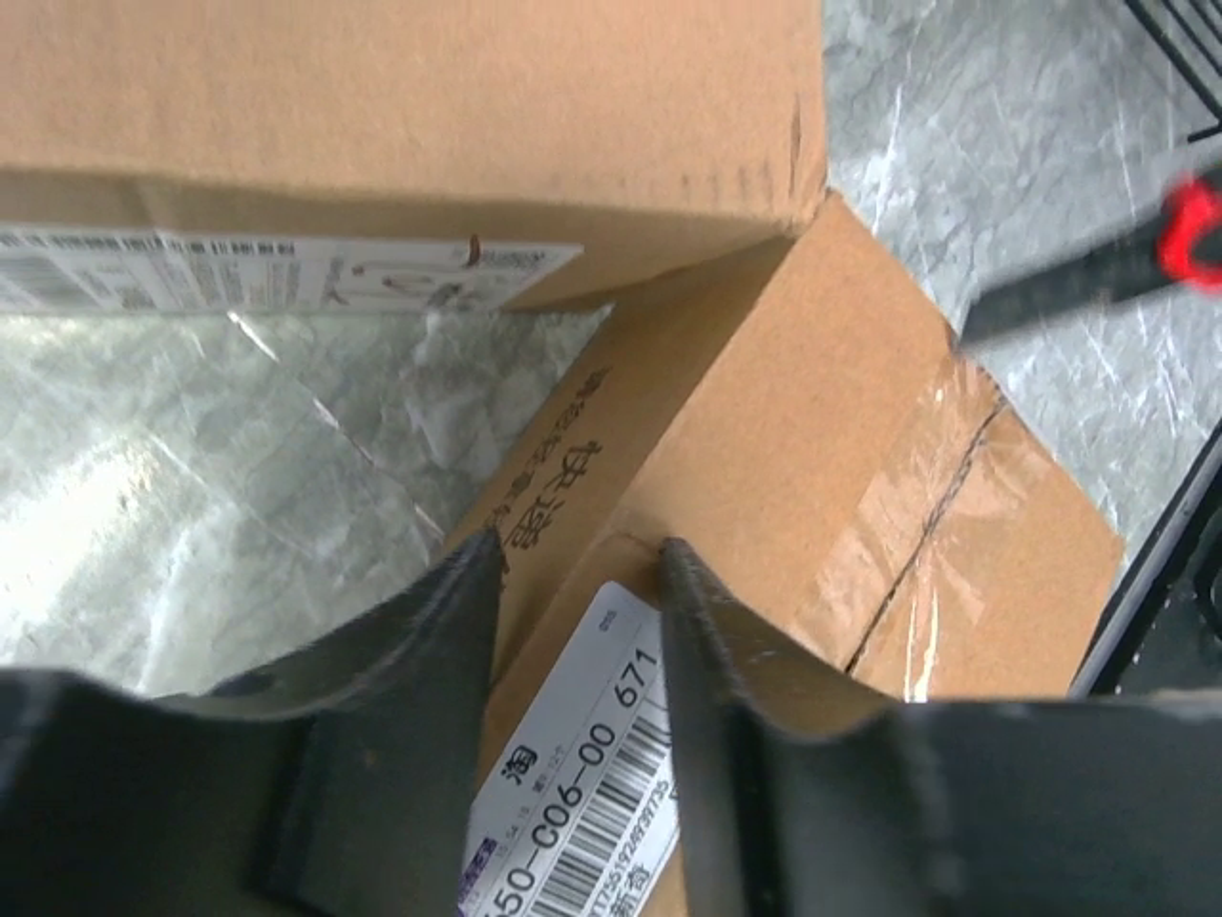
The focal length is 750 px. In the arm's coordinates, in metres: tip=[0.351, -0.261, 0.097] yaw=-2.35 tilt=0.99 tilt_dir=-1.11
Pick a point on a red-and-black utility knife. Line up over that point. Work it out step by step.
Red-and-black utility knife: pixel (1173, 249)
Spot straight below the gripper: (578, 552)
Error right in the picture ≈ 0.109 m
Error up in the picture ≈ 0.063 m
Picture right, in the arm's axes = (cos(yaw), sin(yaw)) = (cos(-2.35), sin(-2.35)) = (-0.703, -0.711)
Picture up, in the arm's axes = (-sin(yaw), cos(yaw)) = (0.711, -0.703)
Move = error right × picture right + error up × picture up = 0.109 × (-0.703, -0.711) + 0.063 × (0.711, -0.703) = (-0.032, -0.122) m
Target = tip + move = (0.351, -0.261) + (-0.032, -0.122) = (0.319, -0.383) m
Length of the move = √((-0.032)² + (-0.122)²) = 0.126 m
Lined up already (within 0.02 m)? 0.126 ≥ 0.02, so no
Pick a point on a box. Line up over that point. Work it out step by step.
Box: pixel (210, 153)
Spot straight below the gripper: (578, 552)
Error right in the picture ≈ -0.066 m
Error up in the picture ≈ 0.058 m
Picture right, in the arm's axes = (cos(yaw), sin(yaw)) = (cos(-2.35), sin(-2.35)) = (-0.703, -0.711)
Picture up, in the arm's axes = (-sin(yaw), cos(yaw)) = (0.711, -0.703)
Move = error right × picture right + error up × picture up = -0.066 × (-0.703, -0.711) + 0.058 × (0.711, -0.703) = (0.088, 0.006) m
Target = tip + move = (0.351, -0.261) + (0.088, 0.006) = (0.439, -0.255) m
Length of the move = √(0.088² + 0.006²) = 0.088 m
Lined up already (within 0.02 m)? 0.088 ≥ 0.02, so no
